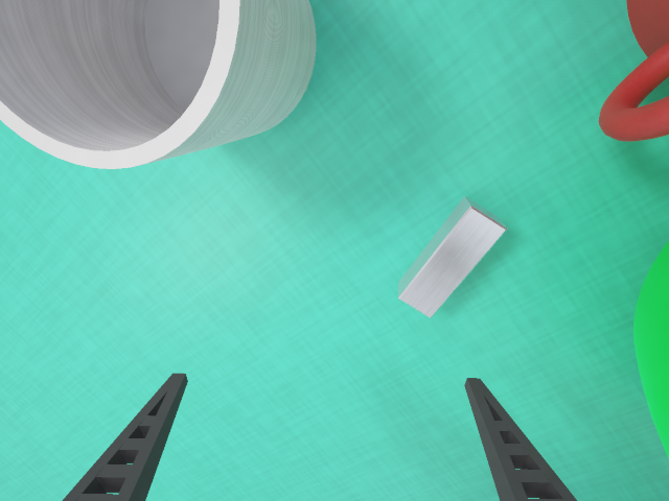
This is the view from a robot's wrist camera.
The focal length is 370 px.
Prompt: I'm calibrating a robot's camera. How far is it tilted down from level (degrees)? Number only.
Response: 67

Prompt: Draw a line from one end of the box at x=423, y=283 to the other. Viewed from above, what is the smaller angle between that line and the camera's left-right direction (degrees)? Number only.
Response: 60

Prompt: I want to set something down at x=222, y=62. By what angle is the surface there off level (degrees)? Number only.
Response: 0

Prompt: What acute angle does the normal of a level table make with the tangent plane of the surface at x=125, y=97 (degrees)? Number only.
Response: 2

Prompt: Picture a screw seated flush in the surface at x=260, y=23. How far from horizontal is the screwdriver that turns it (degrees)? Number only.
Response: 1

